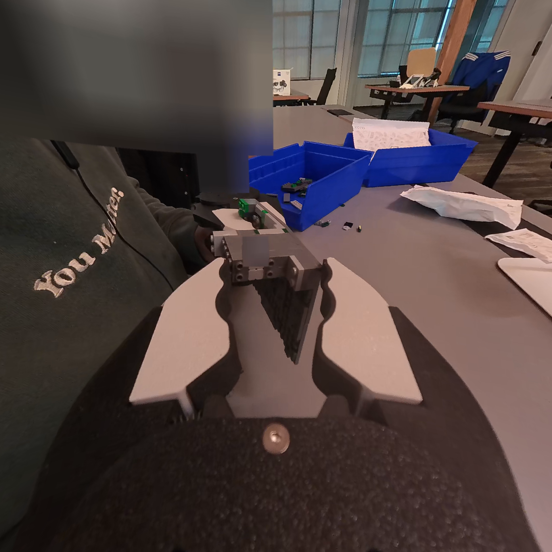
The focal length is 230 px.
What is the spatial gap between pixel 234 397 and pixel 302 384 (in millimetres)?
73

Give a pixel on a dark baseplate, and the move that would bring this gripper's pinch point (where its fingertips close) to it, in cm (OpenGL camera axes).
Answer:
[286,313], offset (0.8, -3.7, -3.4)

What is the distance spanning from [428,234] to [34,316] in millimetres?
571

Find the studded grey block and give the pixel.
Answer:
(257,251)

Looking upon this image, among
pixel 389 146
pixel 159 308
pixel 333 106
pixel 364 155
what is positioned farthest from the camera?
pixel 333 106

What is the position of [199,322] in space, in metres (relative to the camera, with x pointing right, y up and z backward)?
(-0.028, -0.017, -0.084)

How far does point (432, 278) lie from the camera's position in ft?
1.219

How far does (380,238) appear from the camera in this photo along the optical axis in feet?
1.513

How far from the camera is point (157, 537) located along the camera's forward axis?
3.8cm

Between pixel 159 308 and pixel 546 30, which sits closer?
pixel 159 308

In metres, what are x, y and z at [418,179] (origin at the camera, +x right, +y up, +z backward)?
(0.410, 0.277, -0.665)

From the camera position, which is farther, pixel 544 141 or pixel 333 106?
pixel 544 141

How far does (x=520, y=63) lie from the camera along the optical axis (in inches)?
141.98

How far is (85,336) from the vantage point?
15.5 centimetres

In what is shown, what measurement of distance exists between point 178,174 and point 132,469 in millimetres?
1394

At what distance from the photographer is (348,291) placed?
0.100 meters

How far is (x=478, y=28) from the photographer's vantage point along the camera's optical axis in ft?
13.661

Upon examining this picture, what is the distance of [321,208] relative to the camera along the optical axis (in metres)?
0.502

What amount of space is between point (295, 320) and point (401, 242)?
37.4 cm
